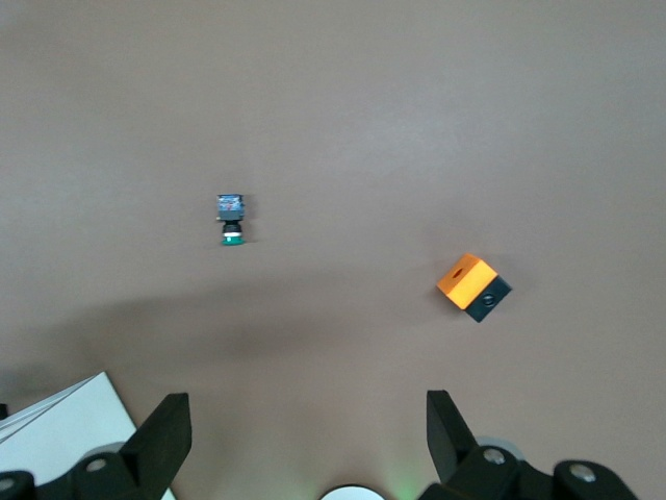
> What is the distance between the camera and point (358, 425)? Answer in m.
0.70 m
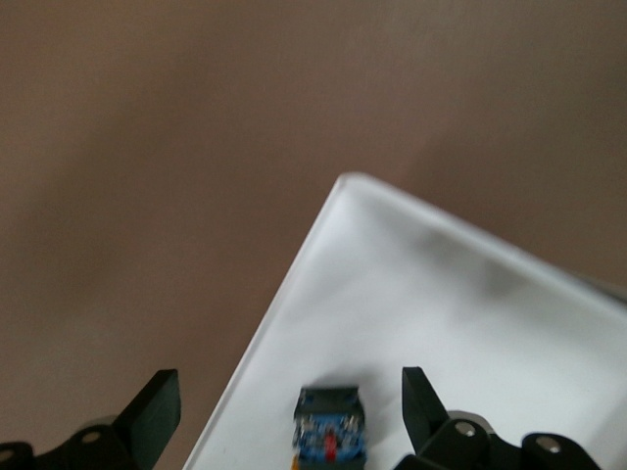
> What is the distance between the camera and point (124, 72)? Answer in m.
0.33 m
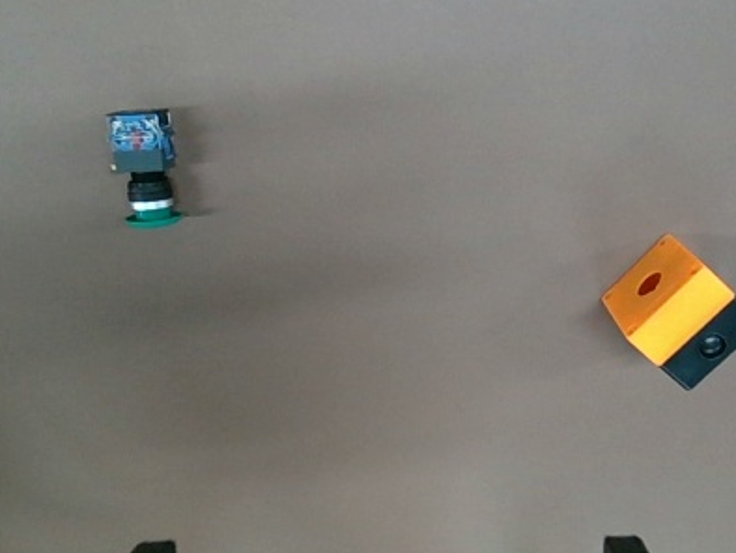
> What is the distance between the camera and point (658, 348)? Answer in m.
0.48 m
